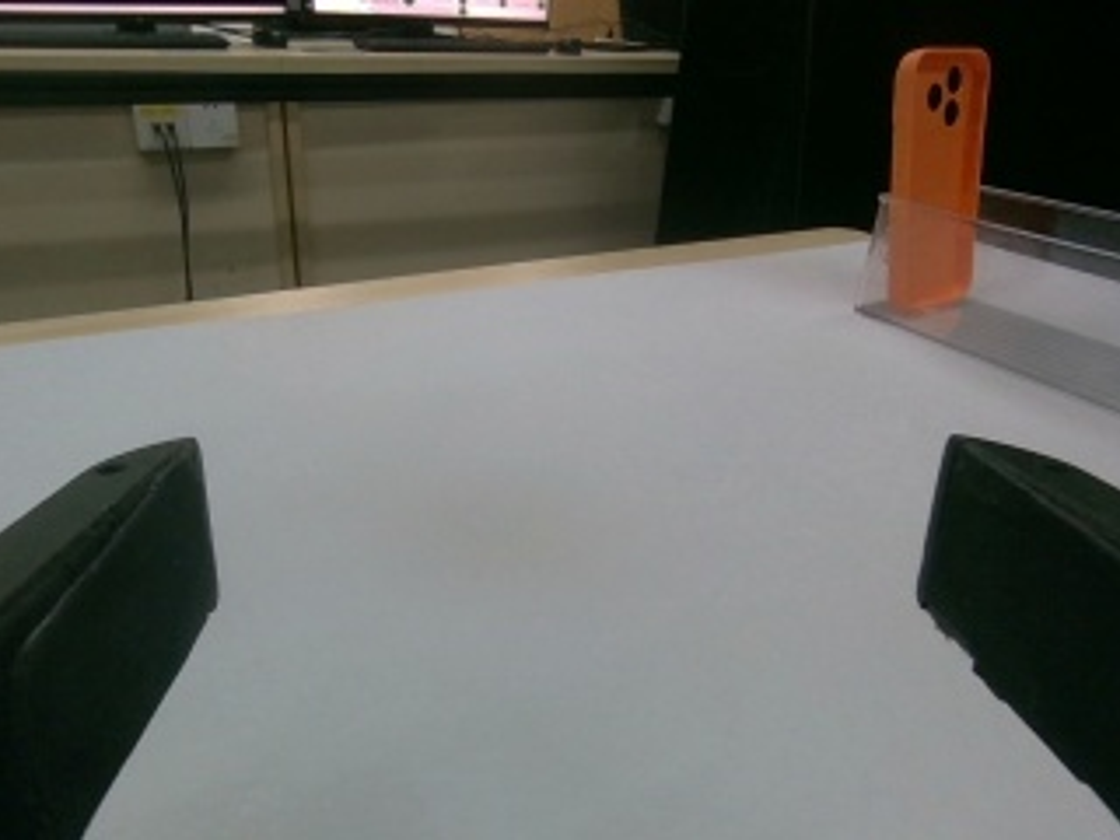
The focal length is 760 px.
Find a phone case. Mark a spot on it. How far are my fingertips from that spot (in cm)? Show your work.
Where the fingertips would meet: pixel (560, 463), depth ≈ 11.2 cm
Phone case: pixel (939, 96), depth ≈ 44.6 cm
Ahead = object depth - fingertip depth = 44.6 - 11.2 = 33.4 cm
Right of the fingertips ≈ 25.8 cm
Down from the fingertips ≈ -19.8 cm
Distance = √(ahead² + right² + down²) = √(33.4² + 25.8² + (-19.8)²) = 46.6 cm
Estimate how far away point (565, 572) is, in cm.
24.6
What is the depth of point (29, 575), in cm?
6.3
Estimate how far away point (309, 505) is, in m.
0.273
